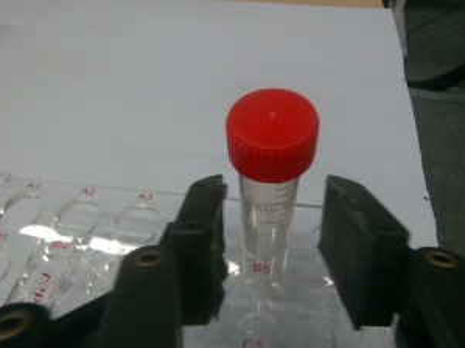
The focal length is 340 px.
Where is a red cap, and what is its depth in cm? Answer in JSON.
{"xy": [271, 117], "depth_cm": 7.5}
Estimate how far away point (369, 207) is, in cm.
8.2
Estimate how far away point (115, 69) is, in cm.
30.9
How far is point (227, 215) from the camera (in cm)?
21.0
